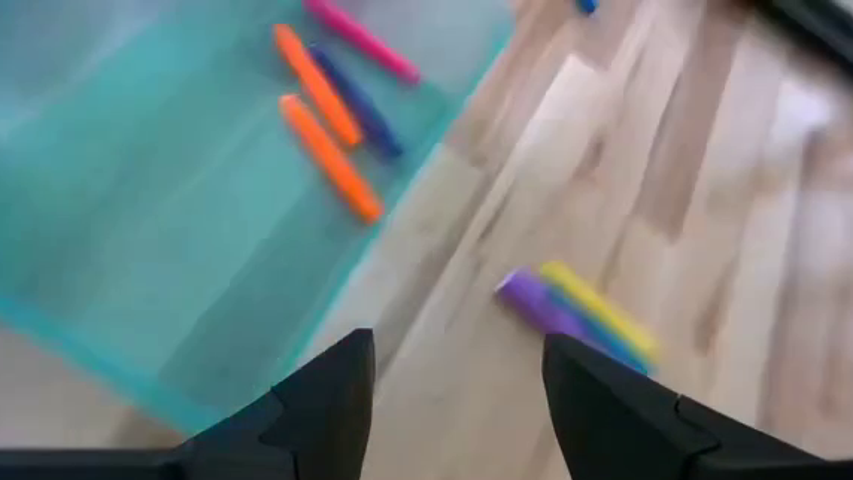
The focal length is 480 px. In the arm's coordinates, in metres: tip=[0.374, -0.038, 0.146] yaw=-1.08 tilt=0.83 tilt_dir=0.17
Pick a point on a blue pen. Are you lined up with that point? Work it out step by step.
Blue pen: at (379, 134)
Where the gripper would land if lowered vertically: (350, 428)
Offset right in the image ≈ 0.004 m
Offset up in the image ≈ 0.160 m
Image right, in the arm's axes = (cos(yaw), sin(yaw)) = (cos(-1.08), sin(-1.08)) = (0.471, -0.882)
Image up, in the arm's axes = (-sin(yaw), cos(yaw)) = (0.882, 0.471)
Move = offset right * image right + offset up * image up = 0.004 * (0.471, -0.882) + 0.160 * (0.882, 0.471) = (0.143, 0.072) m
Goal = tip + move = (0.374, -0.038) + (0.143, 0.072) = (0.517, 0.034) m
Length of the move = sqrt(0.143^2 + 0.072^2) = 0.160 m
Lined up (within 0.02 m)? 0.160 >= 0.02, so no
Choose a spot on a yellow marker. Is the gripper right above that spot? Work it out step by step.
Yellow marker: at (558, 275)
Where the gripper would land if lowered vertically: (350, 428)
Offset right in the image ≈ 0.116 m
Offset up in the image ≈ 0.089 m
Image right, in the arm's axes = (cos(yaw), sin(yaw)) = (cos(-1.08), sin(-1.08)) = (0.471, -0.882)
Image up, in the arm's axes = (-sin(yaw), cos(yaw)) = (0.882, 0.471)
Move = offset right * image right + offset up * image up = 0.116 * (0.471, -0.882) + 0.089 * (0.882, 0.471) = (0.133, -0.060) m
Goal = tip + move = (0.374, -0.038) + (0.133, -0.060) = (0.507, -0.098) m
Length of the move = sqrt(0.133^2 + (-0.060)^2) = 0.146 m
Lined up (within 0.02 m)? 0.146 >= 0.02, so no
